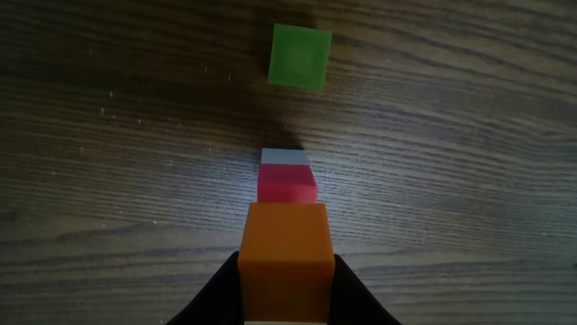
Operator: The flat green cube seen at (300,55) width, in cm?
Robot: 2.6cm
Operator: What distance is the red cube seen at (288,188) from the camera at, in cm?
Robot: 12.3cm
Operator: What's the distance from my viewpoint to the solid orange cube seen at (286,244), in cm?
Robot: 8.5cm
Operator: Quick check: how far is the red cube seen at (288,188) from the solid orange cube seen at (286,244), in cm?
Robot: 4.0cm
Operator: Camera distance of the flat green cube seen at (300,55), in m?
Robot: 0.131m
